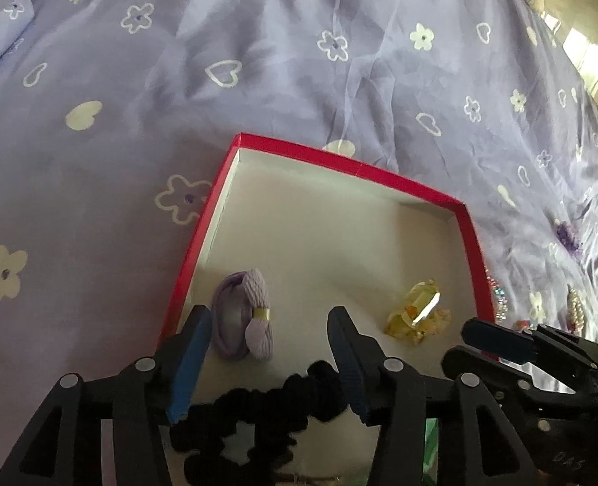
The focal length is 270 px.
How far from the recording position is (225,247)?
16.5 cm

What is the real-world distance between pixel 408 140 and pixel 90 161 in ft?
0.997

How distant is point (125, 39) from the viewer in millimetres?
196

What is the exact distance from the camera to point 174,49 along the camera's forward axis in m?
0.216

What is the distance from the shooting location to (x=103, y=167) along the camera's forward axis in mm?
158

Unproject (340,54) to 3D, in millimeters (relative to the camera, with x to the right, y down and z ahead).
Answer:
(56, -225, 270)

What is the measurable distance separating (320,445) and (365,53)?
38.8 cm

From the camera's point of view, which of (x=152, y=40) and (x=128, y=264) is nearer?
(x=128, y=264)

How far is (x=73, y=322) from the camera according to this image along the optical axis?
10.8 cm

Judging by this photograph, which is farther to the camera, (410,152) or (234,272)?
(410,152)

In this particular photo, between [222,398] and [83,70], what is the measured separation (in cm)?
32.9

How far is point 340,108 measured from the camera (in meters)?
0.259

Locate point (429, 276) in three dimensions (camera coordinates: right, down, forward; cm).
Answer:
(10.4, 2.6, 20.0)

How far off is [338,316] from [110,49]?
0.340 meters

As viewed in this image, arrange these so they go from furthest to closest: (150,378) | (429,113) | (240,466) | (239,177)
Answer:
(429,113) → (239,177) → (240,466) → (150,378)

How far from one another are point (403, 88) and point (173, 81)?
27.5 cm

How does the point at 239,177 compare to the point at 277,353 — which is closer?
the point at 277,353

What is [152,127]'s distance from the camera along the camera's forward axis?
19.0 cm

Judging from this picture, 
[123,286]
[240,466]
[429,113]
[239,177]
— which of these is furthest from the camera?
[429,113]

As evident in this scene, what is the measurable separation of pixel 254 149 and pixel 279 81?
0.104 meters

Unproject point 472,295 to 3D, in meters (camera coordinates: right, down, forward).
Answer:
(0.142, 0.042, 0.188)

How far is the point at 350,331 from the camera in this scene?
0.098 metres

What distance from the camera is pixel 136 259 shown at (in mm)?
140
